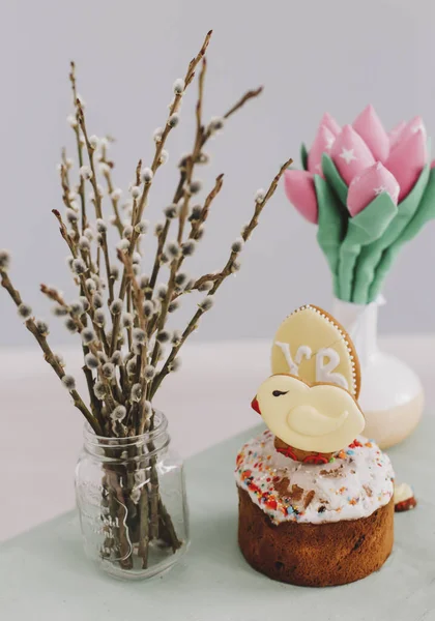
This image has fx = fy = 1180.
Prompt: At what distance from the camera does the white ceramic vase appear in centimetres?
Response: The white ceramic vase appears at a camera distance of 101.2 cm.

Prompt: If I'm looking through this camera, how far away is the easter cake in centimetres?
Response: The easter cake sits 82.1 cm from the camera.

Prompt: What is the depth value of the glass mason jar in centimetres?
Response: The glass mason jar has a depth from the camera of 80.8 cm.

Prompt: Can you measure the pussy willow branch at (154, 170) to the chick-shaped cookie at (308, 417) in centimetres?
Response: A straight line from the pussy willow branch at (154, 170) to the chick-shaped cookie at (308, 417) would be 19.4 cm long.

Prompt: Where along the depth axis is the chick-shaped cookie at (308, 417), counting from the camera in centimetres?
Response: From the lens, the chick-shaped cookie at (308, 417) is about 79.1 cm away.

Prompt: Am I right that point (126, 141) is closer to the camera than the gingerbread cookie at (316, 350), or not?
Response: nope

